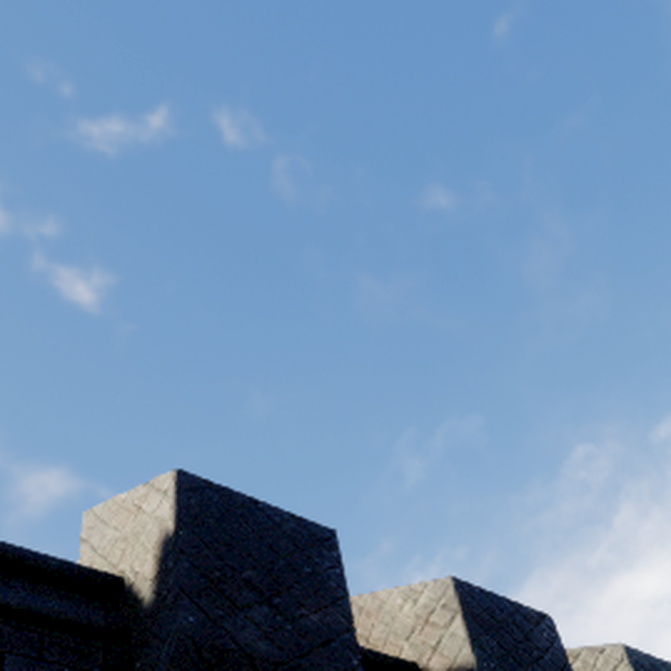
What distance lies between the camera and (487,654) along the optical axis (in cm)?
578

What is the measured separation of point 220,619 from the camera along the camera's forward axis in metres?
4.33

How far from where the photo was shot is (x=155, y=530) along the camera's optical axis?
15.7ft

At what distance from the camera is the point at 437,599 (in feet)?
20.4

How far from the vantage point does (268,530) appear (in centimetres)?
514

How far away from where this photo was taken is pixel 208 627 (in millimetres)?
4237

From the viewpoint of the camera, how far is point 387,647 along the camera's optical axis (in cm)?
641

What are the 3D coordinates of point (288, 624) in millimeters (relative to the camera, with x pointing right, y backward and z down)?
(-272, -4640, 1760)

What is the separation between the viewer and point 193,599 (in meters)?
4.31

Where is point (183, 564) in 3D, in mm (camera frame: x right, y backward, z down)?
(-844, -4443, 1324)

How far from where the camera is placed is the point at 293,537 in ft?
17.2
